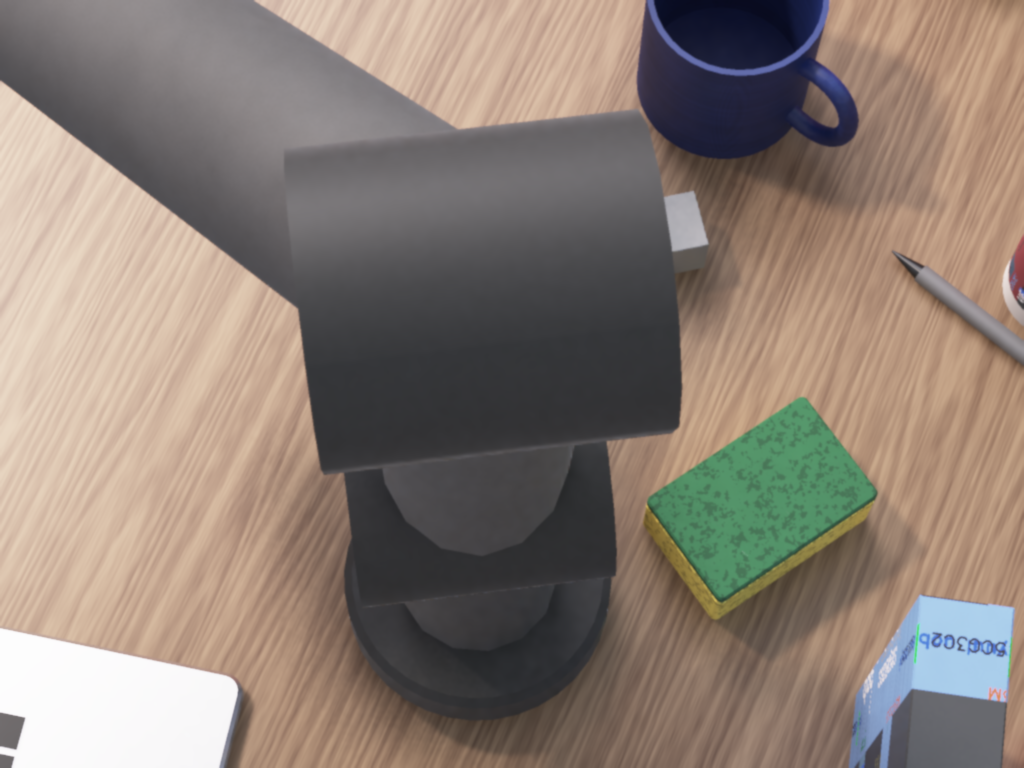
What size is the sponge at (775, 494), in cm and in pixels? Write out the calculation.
Physical span ≈ 9.9 cm
Edges: (673, 565), (844, 448)
Span in pixels = √((844 - 673)² + (565 - 448)²) = 207 px
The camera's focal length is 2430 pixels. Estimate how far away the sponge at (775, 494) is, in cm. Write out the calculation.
Distance = focal length × physical span / span in pixels = 2430 × 9.9 / 207 = 116.2 cm
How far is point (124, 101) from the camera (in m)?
0.79
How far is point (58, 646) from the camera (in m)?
1.16
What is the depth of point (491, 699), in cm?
112.5
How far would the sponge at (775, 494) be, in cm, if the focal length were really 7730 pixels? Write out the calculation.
Distance = focal length × physical span / span in pixels = 7730 × 9.9 / 207 = 369.7 cm
